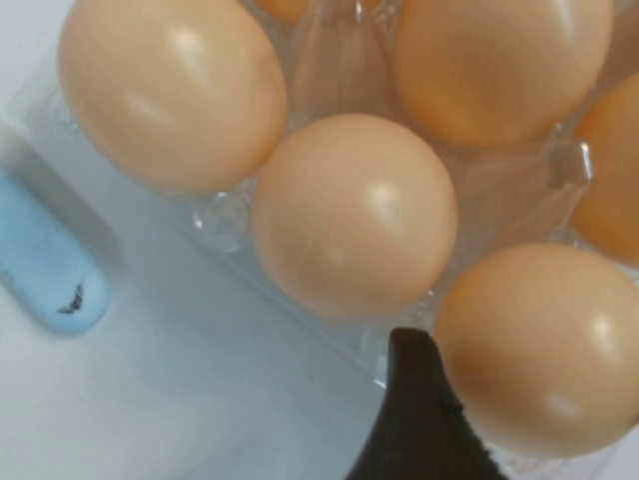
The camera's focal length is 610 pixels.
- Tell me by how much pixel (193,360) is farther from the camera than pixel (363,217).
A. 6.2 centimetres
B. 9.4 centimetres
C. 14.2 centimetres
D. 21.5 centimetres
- A
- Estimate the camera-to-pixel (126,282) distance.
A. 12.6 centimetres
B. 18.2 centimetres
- B
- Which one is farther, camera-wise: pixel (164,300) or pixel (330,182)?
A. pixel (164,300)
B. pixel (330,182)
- A
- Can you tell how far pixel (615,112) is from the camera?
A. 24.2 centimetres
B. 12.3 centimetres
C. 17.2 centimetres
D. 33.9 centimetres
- B
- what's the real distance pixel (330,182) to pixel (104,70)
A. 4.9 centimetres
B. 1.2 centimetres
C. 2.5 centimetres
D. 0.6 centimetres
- A
